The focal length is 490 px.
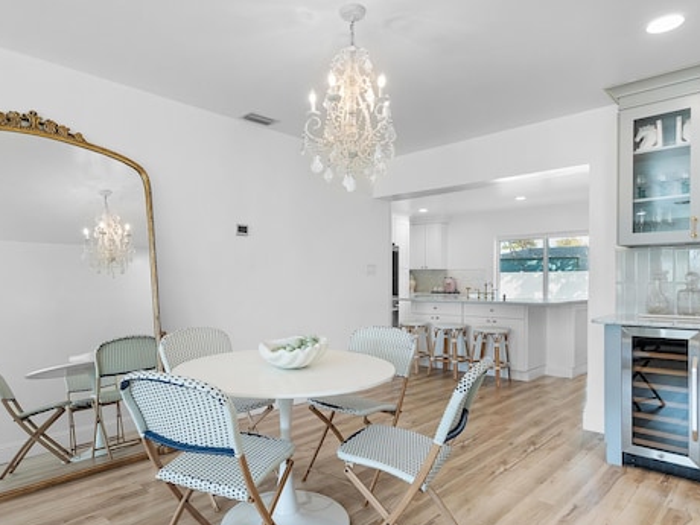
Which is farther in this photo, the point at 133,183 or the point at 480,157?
the point at 480,157

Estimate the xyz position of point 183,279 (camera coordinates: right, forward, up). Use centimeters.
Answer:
(-127, 369, -13)

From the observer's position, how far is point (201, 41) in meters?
2.80

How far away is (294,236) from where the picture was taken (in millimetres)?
4566

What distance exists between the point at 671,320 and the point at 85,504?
355cm

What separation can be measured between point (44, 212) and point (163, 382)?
199cm

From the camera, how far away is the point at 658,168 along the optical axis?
3.39 metres

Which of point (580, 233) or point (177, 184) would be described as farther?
point (580, 233)

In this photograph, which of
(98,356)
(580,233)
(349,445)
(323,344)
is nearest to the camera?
(349,445)

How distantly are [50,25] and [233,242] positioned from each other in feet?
6.27

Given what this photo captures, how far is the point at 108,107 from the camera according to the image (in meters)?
3.31

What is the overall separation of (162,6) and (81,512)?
8.42 ft

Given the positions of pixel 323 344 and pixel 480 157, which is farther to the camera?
pixel 480 157

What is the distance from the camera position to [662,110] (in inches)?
132

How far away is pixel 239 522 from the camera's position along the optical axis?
2.25m

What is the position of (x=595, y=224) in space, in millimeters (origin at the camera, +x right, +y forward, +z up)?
(1890, 3874, 287)

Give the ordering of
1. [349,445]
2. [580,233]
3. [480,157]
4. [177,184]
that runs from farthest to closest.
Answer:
[580,233], [480,157], [177,184], [349,445]

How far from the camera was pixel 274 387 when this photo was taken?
6.33ft

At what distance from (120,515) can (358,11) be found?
109 inches

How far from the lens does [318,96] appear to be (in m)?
3.56

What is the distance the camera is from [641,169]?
3445 millimetres

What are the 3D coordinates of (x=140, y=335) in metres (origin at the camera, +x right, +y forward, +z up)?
(-1.43, 3.28, -0.50)

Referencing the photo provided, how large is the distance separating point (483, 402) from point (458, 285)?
14.8 feet
